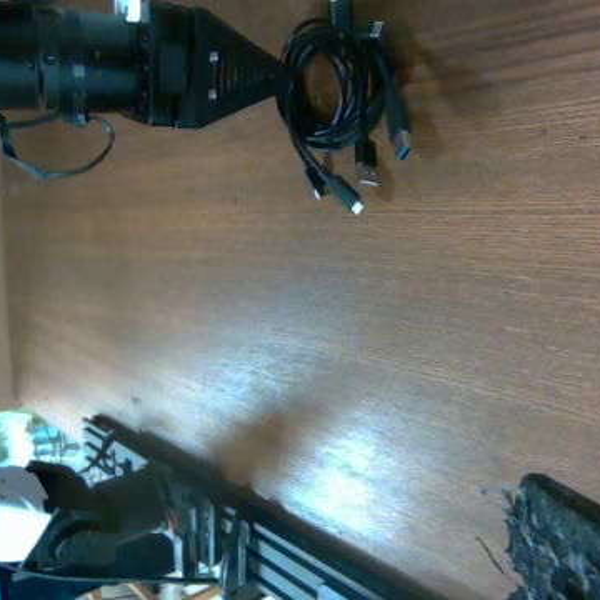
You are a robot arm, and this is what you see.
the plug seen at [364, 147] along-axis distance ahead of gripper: 0.29 m
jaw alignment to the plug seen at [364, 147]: right 0.07 m and up 0.01 m
